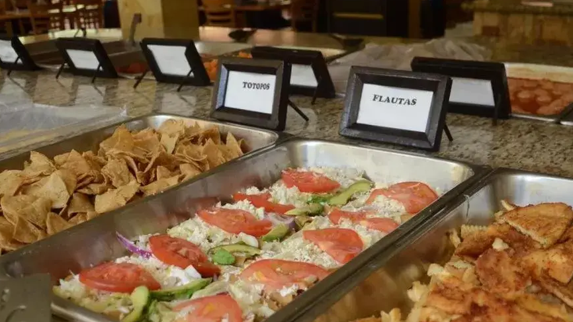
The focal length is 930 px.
Question: Using depth, how far is the sliced tomato at (284, 273) from pixel (317, 244) (millimeters)? Number only.
Answer: 75

Question: Using depth, how far is pixel (433, 171) from pixel (143, 169) (millimeters)? Number only.
Answer: 351

Question: Depth check: is pixel (143, 169) in front of pixel (97, 231) from the camera's point of view? Reply YES or NO.
Answer: NO

Question: For this image, is the camera closer to the sliced tomato at (284, 273) or not, when compared with pixel (433, 171)? Reply YES or NO.
Answer: YES

Question: How far away does pixel (317, 244) sit from the point where this was shot (millimeters)? Number only.
Answer: 960

